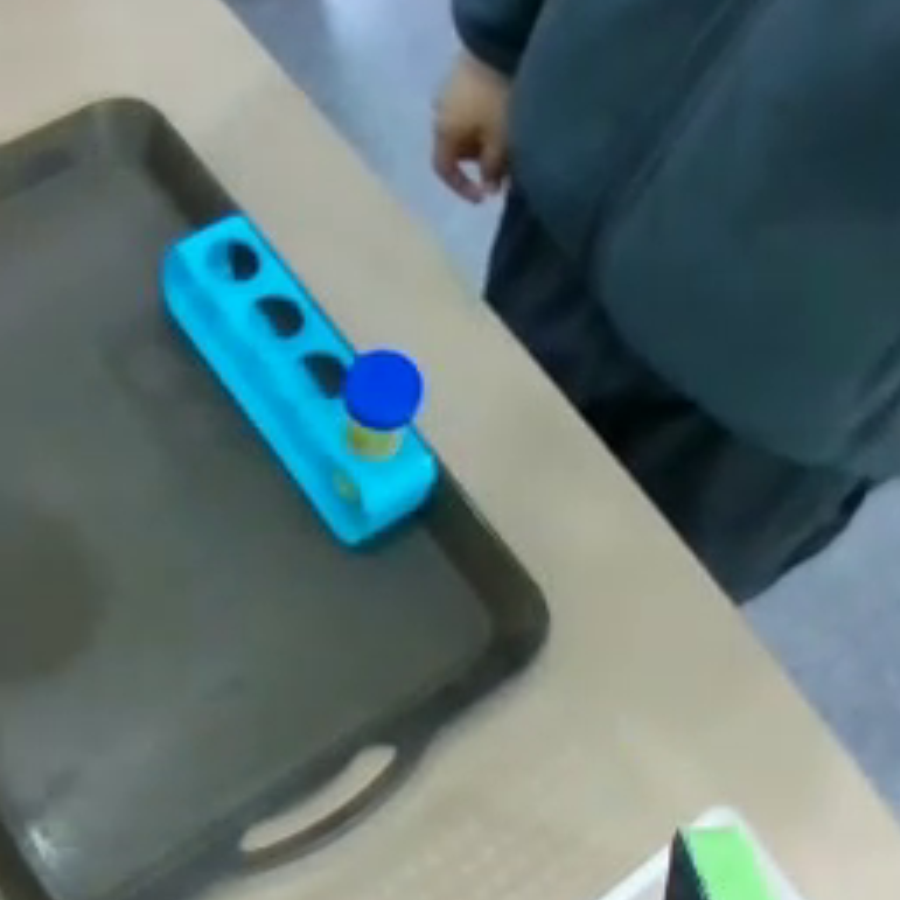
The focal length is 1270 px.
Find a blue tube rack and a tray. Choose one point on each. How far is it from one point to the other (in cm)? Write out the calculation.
Blue tube rack: at (253, 323), depth ≈ 61.9 cm
Tray: at (120, 649), depth ≈ 59.0 cm
Offset in the image plane ≈ 16.8 cm
Depth offset = 61.9 − 59.0 = 2.9 cm
Distance = √(offset in the image plane² + depth offset²) = √(16.8² + 2.9²) = 17.0 cm
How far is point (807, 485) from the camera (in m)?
0.73
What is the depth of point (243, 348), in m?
0.60
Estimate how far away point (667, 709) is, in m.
0.61
